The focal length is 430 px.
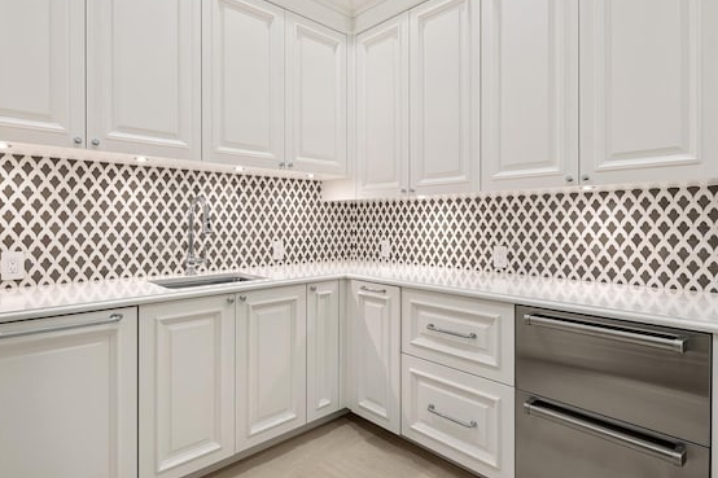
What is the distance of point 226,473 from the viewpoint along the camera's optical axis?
6.76 feet

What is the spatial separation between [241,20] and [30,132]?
1174 millimetres

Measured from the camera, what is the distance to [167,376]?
1823 mm

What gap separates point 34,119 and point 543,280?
2.36m

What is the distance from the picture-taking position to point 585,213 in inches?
83.7

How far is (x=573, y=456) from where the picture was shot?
1600 mm

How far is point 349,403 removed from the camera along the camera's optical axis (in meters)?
2.53

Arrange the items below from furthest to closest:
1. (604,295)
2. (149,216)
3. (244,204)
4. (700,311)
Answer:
1. (244,204)
2. (149,216)
3. (604,295)
4. (700,311)

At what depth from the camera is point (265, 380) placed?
2.17 meters

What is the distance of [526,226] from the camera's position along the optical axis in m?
2.34

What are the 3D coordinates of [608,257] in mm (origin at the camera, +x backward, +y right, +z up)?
(-2052, 1189, -86)

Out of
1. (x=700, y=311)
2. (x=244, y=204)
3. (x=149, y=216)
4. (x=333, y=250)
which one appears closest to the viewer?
(x=700, y=311)

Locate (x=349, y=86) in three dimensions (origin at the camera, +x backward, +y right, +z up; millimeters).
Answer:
(-2810, -65, 1005)

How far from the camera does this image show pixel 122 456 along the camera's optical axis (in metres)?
1.70

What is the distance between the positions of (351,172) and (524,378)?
1654mm

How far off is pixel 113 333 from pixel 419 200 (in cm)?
193

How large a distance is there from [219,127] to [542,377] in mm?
1890

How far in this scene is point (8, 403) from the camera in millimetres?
1447

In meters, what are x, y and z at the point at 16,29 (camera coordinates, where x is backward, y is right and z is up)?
(-1.60, -1.29, 0.79)

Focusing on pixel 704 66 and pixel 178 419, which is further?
pixel 178 419

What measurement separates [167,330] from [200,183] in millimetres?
988

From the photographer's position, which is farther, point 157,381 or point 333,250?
point 333,250

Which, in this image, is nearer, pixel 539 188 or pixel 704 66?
pixel 704 66
